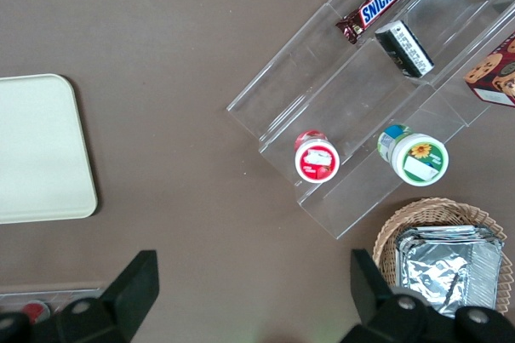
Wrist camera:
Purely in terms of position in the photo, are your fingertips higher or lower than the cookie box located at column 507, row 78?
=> Lower.
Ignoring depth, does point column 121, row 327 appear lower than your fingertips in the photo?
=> Yes.
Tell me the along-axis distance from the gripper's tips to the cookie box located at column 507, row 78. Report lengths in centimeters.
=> 18.7 cm.
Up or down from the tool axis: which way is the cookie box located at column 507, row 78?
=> Up.
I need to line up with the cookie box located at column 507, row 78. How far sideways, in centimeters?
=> Right: 24.2 cm.
